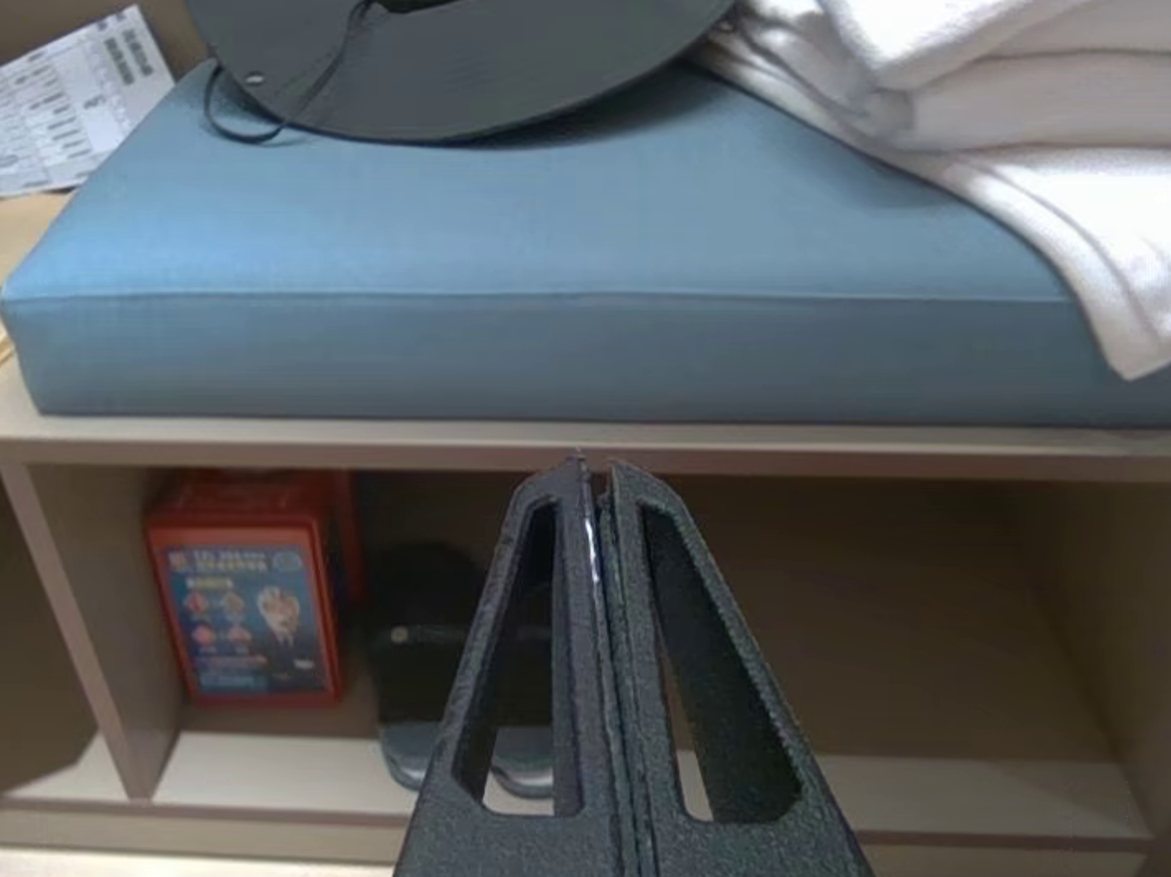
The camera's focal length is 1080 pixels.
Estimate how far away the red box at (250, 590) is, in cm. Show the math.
Physical size ≈ 13.6 cm
Edges: (160, 593), (330, 588)
Apparent size = √((330 − 160)² + (593 − 588)²) = 170 px
Depth = focal length × physical size / apparent size = 1080 × 13.6 / 170 = 86.4 cm
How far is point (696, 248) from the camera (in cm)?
60.0
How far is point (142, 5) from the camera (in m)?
0.944
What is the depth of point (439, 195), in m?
0.653
